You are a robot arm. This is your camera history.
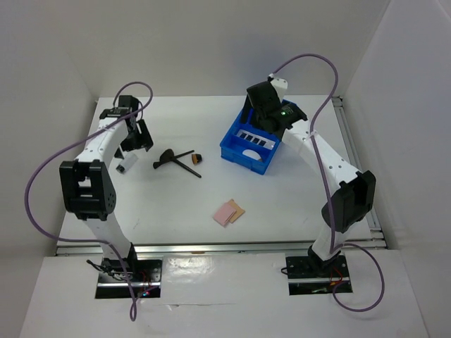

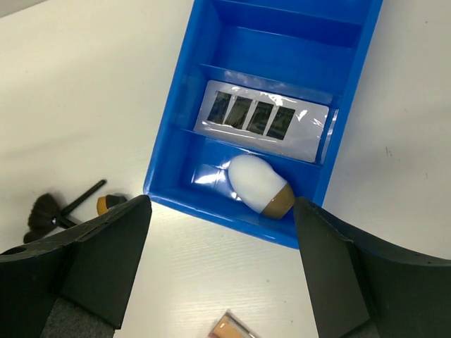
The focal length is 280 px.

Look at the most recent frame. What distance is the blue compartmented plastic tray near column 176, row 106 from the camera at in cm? 32.4 cm
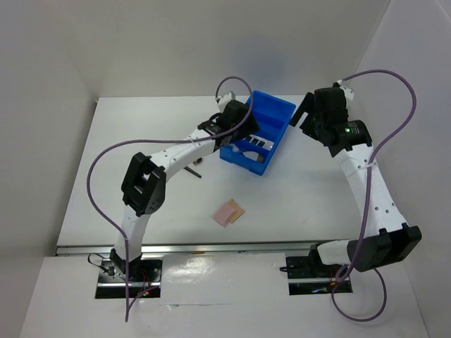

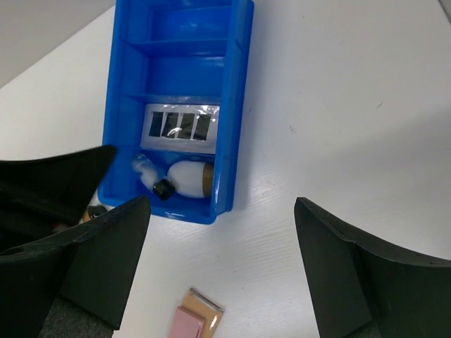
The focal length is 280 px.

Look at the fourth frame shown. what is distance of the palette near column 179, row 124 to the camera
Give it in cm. 46.7 cm
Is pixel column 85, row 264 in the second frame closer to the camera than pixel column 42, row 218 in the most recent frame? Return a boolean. true
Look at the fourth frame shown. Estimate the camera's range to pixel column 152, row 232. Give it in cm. 49.1 cm
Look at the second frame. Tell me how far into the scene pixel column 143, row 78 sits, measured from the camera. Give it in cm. 41.5 cm
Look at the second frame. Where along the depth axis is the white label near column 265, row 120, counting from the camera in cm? 37.4 cm
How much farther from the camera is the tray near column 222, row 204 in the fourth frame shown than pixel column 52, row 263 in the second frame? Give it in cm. 32.5 cm
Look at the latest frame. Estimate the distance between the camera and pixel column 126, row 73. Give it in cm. 44.2 cm
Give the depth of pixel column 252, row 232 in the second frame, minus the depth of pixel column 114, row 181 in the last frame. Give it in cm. -13.8 cm
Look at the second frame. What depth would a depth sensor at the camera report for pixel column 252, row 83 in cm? 35.4 cm
